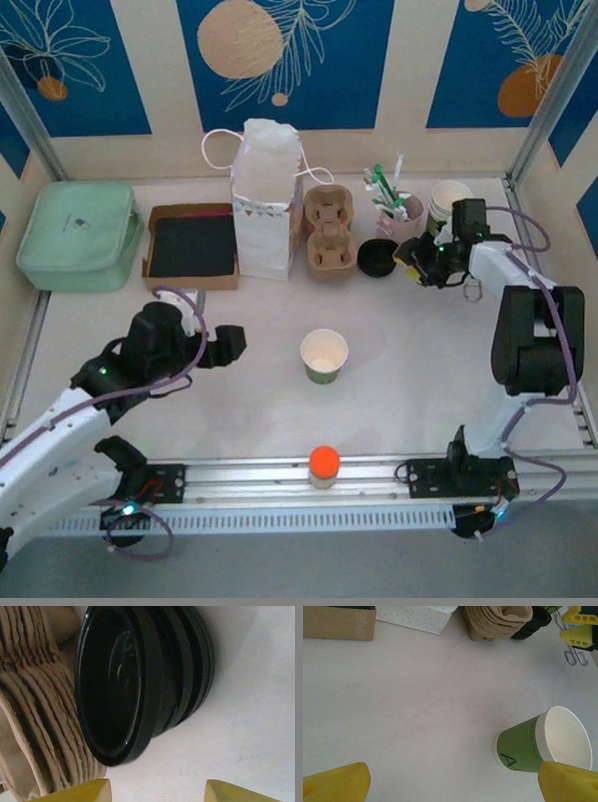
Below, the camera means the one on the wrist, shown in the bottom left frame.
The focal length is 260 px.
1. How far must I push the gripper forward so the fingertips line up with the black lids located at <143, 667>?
27 millimetres
